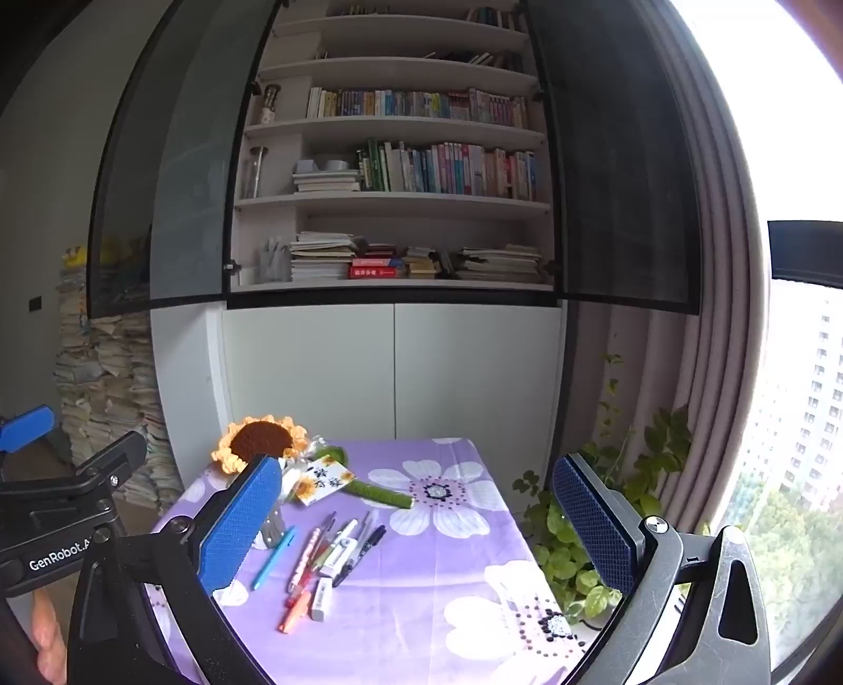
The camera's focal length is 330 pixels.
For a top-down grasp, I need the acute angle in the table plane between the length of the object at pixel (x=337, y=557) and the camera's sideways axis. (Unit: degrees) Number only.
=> 72
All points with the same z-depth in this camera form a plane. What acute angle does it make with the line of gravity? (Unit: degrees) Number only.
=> 9
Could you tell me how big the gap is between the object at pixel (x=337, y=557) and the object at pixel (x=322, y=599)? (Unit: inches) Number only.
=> 0.4
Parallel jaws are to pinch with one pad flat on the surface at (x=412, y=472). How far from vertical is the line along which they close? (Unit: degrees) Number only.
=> 0
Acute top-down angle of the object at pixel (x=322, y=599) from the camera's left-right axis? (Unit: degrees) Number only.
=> 89
